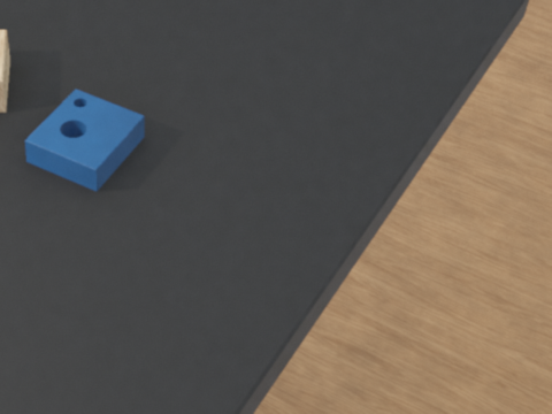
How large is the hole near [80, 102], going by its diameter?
0.9 cm.
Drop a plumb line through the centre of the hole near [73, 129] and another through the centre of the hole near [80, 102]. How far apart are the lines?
2.7 cm.
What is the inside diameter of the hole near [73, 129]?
1.8 cm.
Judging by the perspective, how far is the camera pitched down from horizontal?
45 deg.
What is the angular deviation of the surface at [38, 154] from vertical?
0 deg.
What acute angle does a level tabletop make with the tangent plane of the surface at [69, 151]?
1 deg.
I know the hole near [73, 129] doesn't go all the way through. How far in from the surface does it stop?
1.4 cm.
